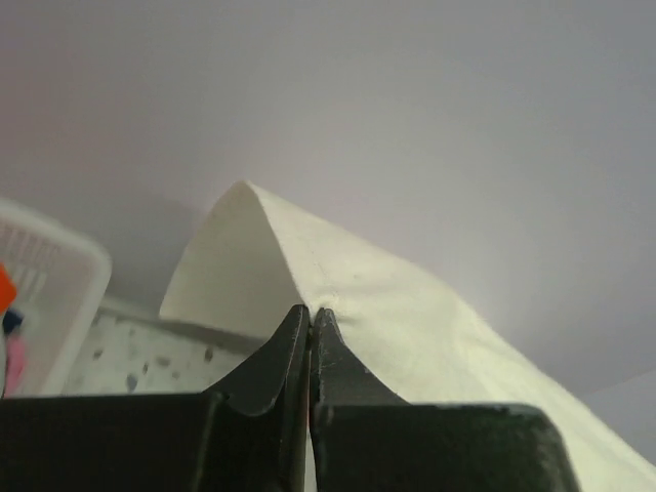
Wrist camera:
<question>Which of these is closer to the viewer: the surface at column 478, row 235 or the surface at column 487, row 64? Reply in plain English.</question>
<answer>Looking at the surface at column 478, row 235 and the surface at column 487, row 64, the camera sits closer to the surface at column 487, row 64.</answer>
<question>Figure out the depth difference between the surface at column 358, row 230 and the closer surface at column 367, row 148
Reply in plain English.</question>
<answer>Compared with the surface at column 367, row 148, the surface at column 358, row 230 is farther from the lens by 7.5 centimeters.</answer>
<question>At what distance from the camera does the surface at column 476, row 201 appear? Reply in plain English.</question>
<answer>The distance between the camera and the surface at column 476, row 201 comes out to 42.2 centimeters.</answer>
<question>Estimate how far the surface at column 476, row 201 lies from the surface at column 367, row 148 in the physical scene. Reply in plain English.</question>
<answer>The distance from the surface at column 367, row 148 to the surface at column 476, row 201 is 13.8 centimeters.</answer>
